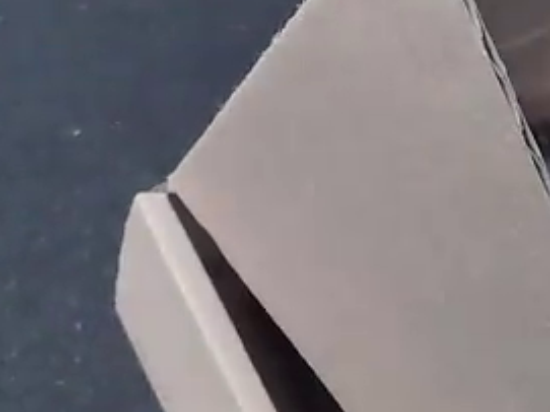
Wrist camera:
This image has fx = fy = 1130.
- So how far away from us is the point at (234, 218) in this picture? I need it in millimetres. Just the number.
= 205
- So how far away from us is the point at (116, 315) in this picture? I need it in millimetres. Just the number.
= 296
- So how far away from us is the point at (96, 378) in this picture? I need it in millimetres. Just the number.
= 288
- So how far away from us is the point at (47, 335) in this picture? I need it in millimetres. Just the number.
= 290
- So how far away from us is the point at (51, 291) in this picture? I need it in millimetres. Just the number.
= 294
